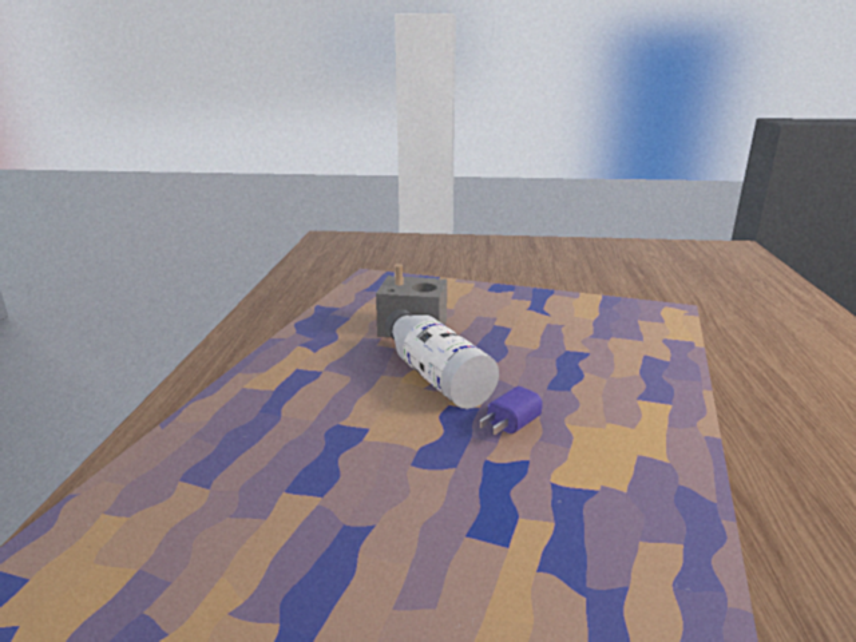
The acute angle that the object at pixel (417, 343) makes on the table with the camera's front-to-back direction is 30 deg.
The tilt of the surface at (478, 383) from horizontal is 90 deg.
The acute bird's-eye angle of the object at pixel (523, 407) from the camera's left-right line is 46 deg.
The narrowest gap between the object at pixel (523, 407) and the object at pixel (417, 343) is 1.6 cm.
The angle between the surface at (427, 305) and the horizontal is 90 deg.
